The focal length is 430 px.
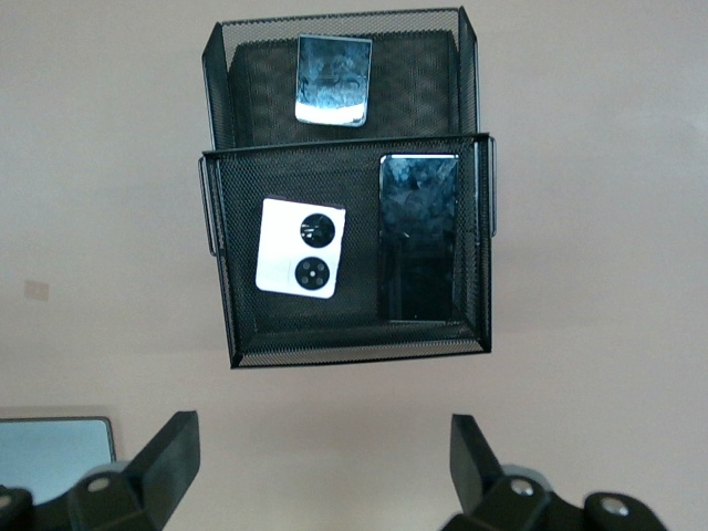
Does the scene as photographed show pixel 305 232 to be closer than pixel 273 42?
Yes

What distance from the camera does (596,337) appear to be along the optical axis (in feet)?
1.843

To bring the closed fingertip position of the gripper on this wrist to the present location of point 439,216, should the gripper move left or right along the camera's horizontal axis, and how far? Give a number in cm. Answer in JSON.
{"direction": "right", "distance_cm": 8.6}

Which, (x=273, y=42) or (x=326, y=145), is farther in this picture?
(x=273, y=42)

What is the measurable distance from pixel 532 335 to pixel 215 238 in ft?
1.360

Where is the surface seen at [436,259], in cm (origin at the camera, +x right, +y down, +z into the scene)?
(7.4, -0.7, 39.8)

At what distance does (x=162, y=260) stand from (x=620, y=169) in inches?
22.88

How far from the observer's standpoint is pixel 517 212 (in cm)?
53.2

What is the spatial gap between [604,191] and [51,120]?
678mm

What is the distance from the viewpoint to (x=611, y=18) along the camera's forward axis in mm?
492

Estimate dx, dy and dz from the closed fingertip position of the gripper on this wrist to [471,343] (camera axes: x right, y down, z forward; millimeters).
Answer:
(123, 14, 252)

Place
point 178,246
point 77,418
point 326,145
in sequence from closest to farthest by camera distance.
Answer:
point 326,145, point 178,246, point 77,418

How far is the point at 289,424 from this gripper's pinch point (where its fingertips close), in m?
0.449

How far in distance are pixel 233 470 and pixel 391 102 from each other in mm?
529

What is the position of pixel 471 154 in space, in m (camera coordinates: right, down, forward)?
(0.106, -0.104, 0.393)

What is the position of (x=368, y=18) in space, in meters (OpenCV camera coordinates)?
(0.014, -0.283, 0.484)

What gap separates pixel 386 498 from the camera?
60.0cm

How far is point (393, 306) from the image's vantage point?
0.408 meters

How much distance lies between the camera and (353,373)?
1.860ft

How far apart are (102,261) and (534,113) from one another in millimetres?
564

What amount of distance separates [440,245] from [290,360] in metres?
0.179

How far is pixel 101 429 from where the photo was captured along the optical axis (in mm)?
574

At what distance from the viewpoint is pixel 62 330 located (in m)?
0.552

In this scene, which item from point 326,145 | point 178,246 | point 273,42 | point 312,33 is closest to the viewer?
point 326,145

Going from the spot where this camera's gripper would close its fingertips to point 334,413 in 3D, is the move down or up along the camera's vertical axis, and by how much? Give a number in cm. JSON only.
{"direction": "down", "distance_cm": 13.7}

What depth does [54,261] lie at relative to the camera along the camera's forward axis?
0.536 m

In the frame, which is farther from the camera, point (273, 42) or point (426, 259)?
point (273, 42)
